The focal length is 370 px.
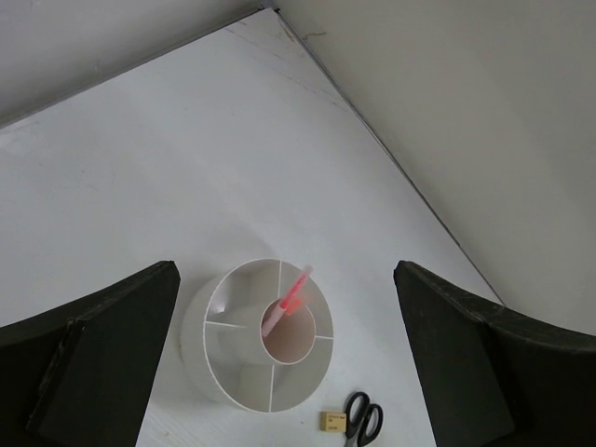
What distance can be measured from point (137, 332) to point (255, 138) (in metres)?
0.454

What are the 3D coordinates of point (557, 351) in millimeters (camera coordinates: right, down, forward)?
(41, 20, 57)

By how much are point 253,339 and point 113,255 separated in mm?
177

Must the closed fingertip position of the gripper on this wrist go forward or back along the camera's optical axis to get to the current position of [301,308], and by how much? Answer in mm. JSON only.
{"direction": "forward", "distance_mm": 206}

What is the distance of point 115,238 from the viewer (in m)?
0.386

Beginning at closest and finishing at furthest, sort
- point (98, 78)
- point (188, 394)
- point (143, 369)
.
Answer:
point (143, 369)
point (188, 394)
point (98, 78)

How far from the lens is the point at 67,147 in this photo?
385mm

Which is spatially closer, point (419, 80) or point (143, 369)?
point (143, 369)

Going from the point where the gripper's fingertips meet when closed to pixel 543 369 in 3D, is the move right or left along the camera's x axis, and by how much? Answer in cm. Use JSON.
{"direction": "right", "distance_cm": 4.6}

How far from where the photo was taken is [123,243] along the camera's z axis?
0.389m

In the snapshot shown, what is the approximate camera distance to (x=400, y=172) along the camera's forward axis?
2.376 ft

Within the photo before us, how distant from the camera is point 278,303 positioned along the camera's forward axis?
345 millimetres

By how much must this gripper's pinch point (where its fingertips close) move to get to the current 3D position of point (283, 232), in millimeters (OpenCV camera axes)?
(-18, -11, 366)

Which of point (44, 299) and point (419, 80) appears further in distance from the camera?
point (419, 80)

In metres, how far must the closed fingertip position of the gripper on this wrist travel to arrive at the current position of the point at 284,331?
0.237

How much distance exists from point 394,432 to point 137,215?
0.459m

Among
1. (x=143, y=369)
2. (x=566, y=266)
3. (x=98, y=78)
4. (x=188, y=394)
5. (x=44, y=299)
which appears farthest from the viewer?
(x=566, y=266)

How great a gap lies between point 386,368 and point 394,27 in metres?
0.543

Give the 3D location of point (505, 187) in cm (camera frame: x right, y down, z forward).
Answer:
(37.4, -7.5, 66.1)

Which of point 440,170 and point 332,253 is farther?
point 440,170

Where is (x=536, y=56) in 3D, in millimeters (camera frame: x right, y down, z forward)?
(339, -247, 516)

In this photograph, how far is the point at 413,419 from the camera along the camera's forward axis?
549mm

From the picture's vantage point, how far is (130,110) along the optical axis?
1.437 feet

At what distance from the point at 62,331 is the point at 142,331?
3.9 cm

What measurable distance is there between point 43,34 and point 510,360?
440 millimetres

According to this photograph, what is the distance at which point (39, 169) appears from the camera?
364 mm

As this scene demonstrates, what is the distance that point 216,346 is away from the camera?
1.294 feet
